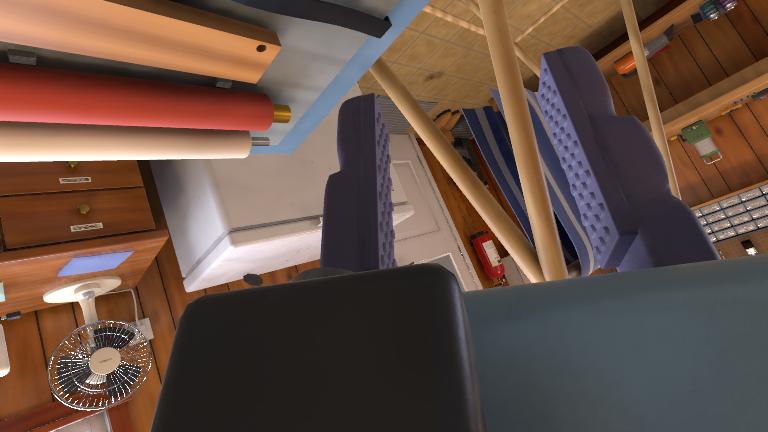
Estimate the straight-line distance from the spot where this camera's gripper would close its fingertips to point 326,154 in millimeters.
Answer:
1536

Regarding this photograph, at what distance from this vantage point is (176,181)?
1444 millimetres

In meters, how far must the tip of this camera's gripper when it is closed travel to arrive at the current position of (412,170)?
2.943

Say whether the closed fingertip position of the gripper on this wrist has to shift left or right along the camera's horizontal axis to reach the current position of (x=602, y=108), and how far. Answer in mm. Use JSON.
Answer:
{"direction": "right", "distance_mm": 49}

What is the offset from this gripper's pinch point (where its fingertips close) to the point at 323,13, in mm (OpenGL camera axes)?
(-57, 158, -246)

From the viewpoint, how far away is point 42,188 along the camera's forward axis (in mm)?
1040

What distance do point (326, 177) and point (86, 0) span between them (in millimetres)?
1304

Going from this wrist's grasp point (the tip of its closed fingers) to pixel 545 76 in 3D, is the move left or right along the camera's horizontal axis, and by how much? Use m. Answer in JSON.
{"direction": "right", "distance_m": 0.041}

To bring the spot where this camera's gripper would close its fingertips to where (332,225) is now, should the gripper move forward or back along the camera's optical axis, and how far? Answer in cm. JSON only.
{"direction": "back", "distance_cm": 2.8}

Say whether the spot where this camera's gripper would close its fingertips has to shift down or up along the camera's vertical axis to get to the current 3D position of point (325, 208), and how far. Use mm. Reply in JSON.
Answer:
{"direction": "down", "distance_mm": 29}

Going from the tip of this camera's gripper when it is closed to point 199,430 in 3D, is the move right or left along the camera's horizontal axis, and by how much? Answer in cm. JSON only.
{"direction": "left", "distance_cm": 1.7}

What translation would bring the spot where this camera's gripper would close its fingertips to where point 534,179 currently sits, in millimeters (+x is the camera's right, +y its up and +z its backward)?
(162, 8, -302)

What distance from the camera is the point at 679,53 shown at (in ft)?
9.043

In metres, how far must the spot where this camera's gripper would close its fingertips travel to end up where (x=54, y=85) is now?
0.335

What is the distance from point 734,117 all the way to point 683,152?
1.122 ft

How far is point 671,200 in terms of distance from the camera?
71 millimetres

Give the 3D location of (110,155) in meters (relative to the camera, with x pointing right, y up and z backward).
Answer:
(-0.278, 0.062, -0.393)

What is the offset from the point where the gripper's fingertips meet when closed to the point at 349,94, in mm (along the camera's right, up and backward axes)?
(-168, 561, -1769)

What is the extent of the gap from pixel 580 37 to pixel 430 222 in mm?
1685

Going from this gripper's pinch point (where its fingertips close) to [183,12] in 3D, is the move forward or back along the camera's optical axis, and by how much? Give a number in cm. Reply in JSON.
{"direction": "forward", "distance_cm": 19.0}
